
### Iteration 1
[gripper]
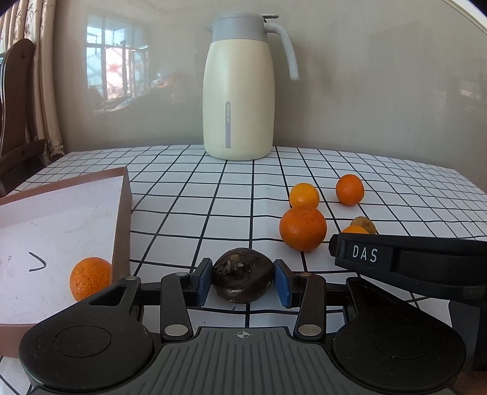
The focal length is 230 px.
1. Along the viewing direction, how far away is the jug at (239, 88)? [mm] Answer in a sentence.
From the lens, the jug at (239, 88) is about 323 mm away.
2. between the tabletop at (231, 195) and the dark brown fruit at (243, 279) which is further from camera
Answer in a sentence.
Between the dark brown fruit at (243, 279) and the tabletop at (231, 195), the one that lies farther from the camera is the tabletop.
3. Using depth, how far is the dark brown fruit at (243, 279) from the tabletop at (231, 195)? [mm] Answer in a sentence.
A string stretched from the dark brown fruit at (243, 279) to the tabletop at (231, 195) would measure 168 mm.

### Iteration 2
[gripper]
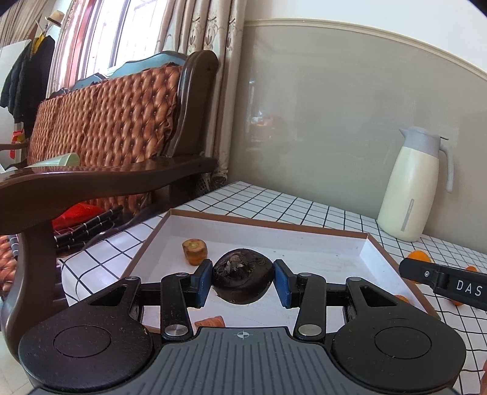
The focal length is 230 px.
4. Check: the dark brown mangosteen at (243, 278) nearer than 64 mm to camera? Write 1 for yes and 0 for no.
0

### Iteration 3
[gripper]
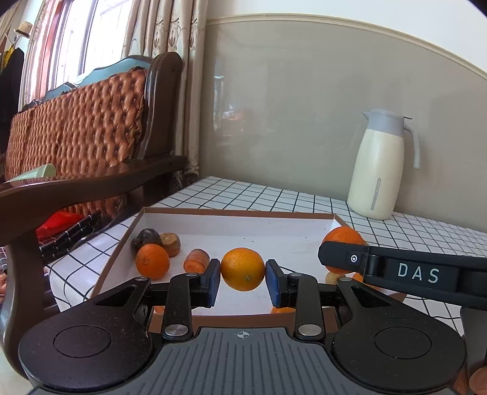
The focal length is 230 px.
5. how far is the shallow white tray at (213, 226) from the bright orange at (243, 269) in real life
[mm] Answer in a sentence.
The shallow white tray at (213, 226) lies at a distance from the bright orange at (243, 269) of about 223 mm.
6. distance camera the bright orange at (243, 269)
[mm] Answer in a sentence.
From the viewpoint of this photo, the bright orange at (243, 269) is 139 mm away.
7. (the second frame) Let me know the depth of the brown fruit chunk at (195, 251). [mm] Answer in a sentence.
Looking through the camera, the brown fruit chunk at (195, 251) is about 276 mm away.
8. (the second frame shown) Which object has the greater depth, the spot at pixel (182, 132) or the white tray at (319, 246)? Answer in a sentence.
Depth comparison of the spot at pixel (182, 132) and the white tray at (319, 246): the farther is the spot at pixel (182, 132).
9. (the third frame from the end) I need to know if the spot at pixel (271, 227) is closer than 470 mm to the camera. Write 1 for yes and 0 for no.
1
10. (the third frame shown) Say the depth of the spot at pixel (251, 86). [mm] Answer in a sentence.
The camera's distance to the spot at pixel (251, 86) comes out to 611 mm.
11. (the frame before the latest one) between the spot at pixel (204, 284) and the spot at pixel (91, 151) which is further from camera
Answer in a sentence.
Comparing how far the spot at pixel (204, 284) and the spot at pixel (91, 151) are from the camera, the farther is the spot at pixel (91, 151).
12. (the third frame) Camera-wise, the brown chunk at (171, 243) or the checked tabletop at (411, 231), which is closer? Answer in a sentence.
For the brown chunk at (171, 243) versus the checked tabletop at (411, 231), closer to the camera is the brown chunk.
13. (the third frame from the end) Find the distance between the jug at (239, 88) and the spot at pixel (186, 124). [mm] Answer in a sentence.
Taking depth into account, the jug at (239, 88) and the spot at pixel (186, 124) are 203 mm apart.
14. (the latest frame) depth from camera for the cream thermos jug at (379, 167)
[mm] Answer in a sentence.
The cream thermos jug at (379, 167) appears at a camera distance of 453 mm.
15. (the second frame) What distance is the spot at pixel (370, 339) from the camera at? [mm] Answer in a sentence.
Looking through the camera, the spot at pixel (370, 339) is about 51 mm away.
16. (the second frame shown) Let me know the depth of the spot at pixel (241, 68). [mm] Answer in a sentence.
The distance between the lens and the spot at pixel (241, 68) is 621 mm.
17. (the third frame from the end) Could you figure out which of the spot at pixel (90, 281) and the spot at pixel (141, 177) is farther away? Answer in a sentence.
Of the spot at pixel (90, 281) and the spot at pixel (141, 177), the camera is farther from the spot at pixel (141, 177).
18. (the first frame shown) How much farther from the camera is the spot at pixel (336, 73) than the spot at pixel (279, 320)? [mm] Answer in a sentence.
The depth of the spot at pixel (336, 73) exceeds that of the spot at pixel (279, 320) by 264 mm.
